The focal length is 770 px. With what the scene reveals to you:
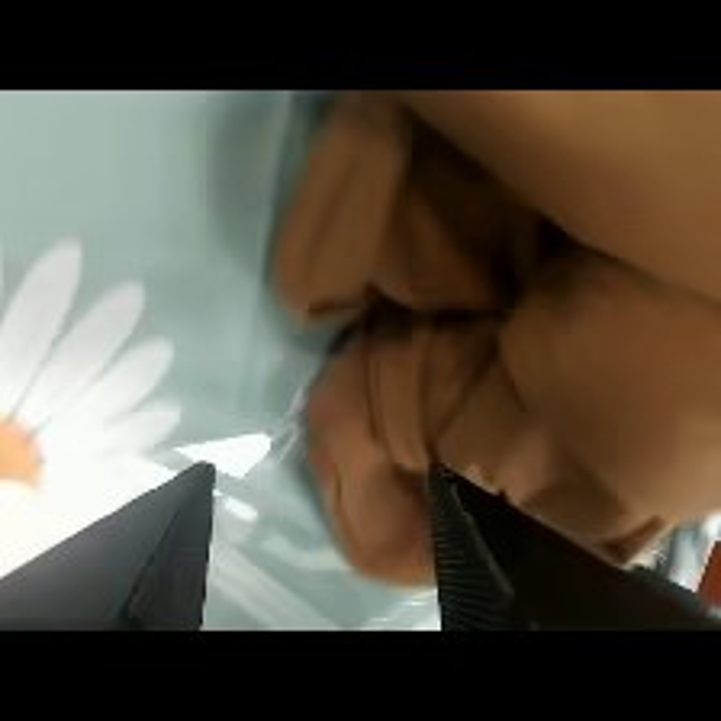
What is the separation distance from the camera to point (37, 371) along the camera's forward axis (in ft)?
0.588

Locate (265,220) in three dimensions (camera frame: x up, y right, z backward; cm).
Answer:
(4.3, -2.0, -21.8)

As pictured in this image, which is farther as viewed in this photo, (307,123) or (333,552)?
(333,552)

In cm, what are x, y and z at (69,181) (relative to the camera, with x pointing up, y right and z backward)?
(4.2, -5.9, -17.1)

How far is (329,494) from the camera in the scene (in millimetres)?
273

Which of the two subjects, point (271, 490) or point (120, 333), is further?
point (271, 490)

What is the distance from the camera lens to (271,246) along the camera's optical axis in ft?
0.733

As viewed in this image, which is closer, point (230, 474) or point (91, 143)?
point (91, 143)

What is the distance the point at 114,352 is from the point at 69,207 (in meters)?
0.039

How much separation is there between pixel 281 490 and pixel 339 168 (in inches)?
4.44

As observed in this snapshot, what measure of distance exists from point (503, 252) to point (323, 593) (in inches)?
6.33

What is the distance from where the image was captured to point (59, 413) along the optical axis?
0.616 ft

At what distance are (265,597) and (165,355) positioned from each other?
0.380ft

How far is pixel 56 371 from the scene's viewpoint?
0.183m

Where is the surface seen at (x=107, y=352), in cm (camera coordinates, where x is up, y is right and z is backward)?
(0.5, -5.7, -19.3)

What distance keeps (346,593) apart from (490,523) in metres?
0.244

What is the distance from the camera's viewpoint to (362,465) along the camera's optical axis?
0.847 ft

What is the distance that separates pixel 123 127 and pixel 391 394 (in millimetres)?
111

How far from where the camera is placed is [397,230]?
0.212 meters

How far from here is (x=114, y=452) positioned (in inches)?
8.05

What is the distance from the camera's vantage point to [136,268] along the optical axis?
0.191 m
